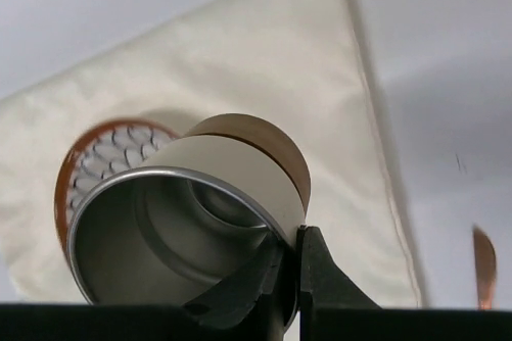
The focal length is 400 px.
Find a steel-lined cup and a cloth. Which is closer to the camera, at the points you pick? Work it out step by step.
Steel-lined cup: at (177, 222), depth: about 17.3 cm
Cloth: at (270, 51), depth: about 33.8 cm
Comparison: 17.3 < 33.8
Closer to the camera: steel-lined cup
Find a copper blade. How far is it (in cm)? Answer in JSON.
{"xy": [483, 250], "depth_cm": 30.9}
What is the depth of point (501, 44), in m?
0.285
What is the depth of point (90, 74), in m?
0.401
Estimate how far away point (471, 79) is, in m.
0.295
